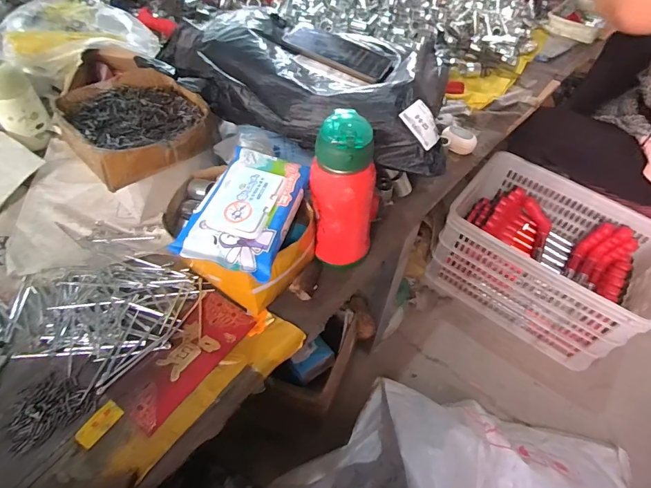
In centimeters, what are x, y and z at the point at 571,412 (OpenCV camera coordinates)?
(66.7, 45.5, 108.5)

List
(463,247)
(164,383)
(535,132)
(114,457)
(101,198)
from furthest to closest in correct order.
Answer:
(535,132)
(463,247)
(101,198)
(164,383)
(114,457)

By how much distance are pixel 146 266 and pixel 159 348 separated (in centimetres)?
12.4

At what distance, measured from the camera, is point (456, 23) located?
977mm

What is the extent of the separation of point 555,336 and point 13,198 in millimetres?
1242

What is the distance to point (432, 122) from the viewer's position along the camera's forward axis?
522 mm

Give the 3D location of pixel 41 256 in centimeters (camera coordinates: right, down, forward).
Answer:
(-38.2, 1.7, 54.0)

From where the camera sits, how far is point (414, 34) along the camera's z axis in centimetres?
95.9

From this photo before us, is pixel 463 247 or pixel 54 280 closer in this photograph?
pixel 54 280

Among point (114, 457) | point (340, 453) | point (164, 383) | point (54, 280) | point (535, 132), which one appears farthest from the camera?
point (535, 132)

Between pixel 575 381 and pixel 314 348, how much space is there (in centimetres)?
82.8

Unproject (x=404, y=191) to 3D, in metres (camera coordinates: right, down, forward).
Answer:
(0.127, -0.084, 0.642)

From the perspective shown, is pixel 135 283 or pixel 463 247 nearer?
pixel 135 283

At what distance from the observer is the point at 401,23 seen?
0.95 meters

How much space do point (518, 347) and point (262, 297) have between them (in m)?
0.92

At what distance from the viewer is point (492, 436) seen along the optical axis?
2.897ft

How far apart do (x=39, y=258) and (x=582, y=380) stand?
1.32 metres

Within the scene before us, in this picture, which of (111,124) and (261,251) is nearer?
(261,251)

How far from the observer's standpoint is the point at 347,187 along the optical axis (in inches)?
17.88

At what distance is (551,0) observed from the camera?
3.674 ft

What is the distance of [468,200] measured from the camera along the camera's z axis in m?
1.27

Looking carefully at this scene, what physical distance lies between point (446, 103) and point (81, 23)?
0.69 m

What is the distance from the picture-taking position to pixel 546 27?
1.07m
